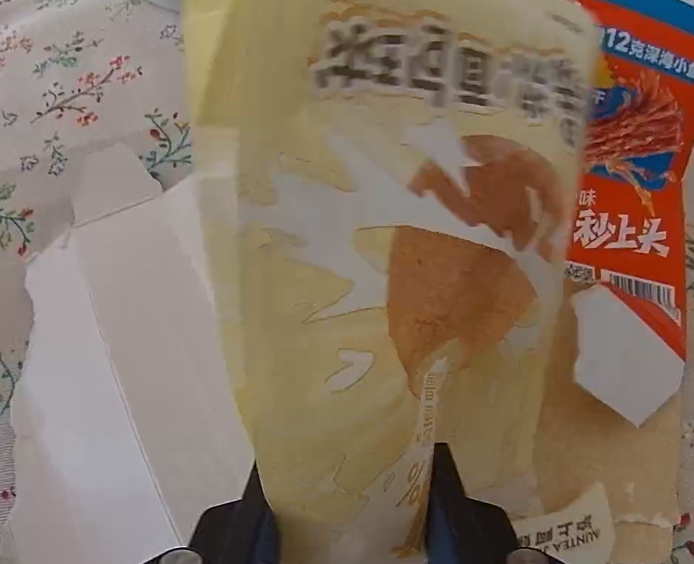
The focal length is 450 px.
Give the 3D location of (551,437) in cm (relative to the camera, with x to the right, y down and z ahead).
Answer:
(5.6, 4.2, 12.8)

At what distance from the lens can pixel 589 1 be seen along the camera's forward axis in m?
0.118

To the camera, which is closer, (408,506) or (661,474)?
(408,506)

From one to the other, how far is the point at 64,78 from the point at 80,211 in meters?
0.106

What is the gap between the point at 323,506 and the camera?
0.090 metres

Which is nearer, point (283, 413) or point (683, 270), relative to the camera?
point (283, 413)

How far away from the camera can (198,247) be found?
165 mm

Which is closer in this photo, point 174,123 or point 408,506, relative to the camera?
point 408,506

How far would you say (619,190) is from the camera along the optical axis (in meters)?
0.149

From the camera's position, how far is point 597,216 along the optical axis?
147 millimetres

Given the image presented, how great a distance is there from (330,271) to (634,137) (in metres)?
0.121

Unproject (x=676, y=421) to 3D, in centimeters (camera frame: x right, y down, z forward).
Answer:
(10.1, 4.1, 12.9)

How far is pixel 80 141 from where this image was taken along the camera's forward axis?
0.200 m

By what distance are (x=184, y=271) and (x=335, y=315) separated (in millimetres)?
95

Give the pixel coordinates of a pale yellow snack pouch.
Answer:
(391, 232)

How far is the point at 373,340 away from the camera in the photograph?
0.273 ft

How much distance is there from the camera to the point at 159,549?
0.386 ft

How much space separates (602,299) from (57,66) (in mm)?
284
